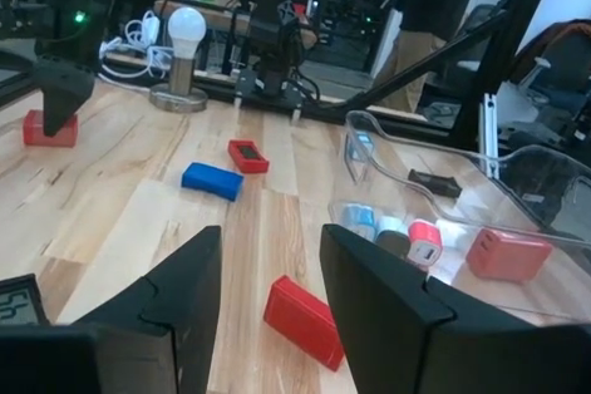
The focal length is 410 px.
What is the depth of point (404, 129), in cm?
75.3
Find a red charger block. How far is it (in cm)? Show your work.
Location: (506, 256)
Endpoints: (503, 280), (512, 233)
Apparent size = √((512 - 503)² + (280 - 233)²) = 48 px
Physical size ≈ 4.7 cm
Distance = focal length · physical size / apparent size = 410 · 4.7 / 48 = 40.1 cm
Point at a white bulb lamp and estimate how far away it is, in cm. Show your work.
Location: (175, 97)
Endpoints: (178, 10), (178, 111)
Apparent size = 111 - 10 = 101 px
Physical size ≈ 15.4 cm
Distance = focal length · physical size / apparent size = 410 · 15.4 / 101 = 62.5 cm
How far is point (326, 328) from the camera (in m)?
0.265
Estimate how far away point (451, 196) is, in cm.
55.4
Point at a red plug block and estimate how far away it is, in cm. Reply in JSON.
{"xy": [34, 138], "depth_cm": 46.3}
